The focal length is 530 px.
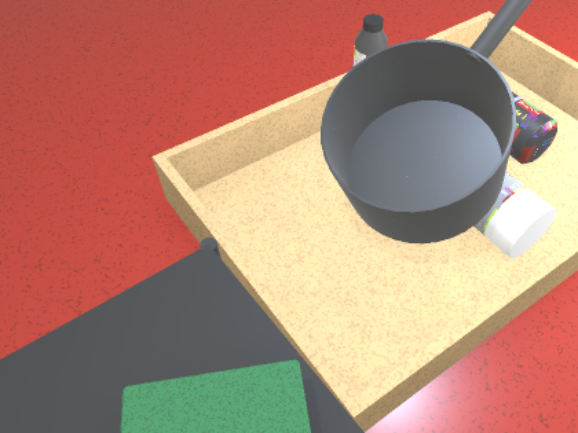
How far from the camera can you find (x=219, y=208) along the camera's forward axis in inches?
27.60

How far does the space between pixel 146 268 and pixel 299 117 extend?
0.968 ft

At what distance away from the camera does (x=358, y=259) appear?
63.9 centimetres

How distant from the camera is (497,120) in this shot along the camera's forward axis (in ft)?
1.95

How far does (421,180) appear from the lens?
636 mm

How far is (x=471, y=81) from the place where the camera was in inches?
23.42

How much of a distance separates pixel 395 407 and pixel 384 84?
372mm

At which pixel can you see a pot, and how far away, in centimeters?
[431,123], 65.9 centimeters

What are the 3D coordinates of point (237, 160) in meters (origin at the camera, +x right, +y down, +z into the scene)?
(-0.070, -0.077, 0.733)

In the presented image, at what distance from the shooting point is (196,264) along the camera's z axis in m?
0.39

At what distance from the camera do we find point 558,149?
755mm

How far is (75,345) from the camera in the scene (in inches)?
13.86

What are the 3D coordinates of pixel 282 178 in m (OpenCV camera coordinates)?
(-0.008, -0.053, 0.734)

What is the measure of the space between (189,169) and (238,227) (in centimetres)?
9.9
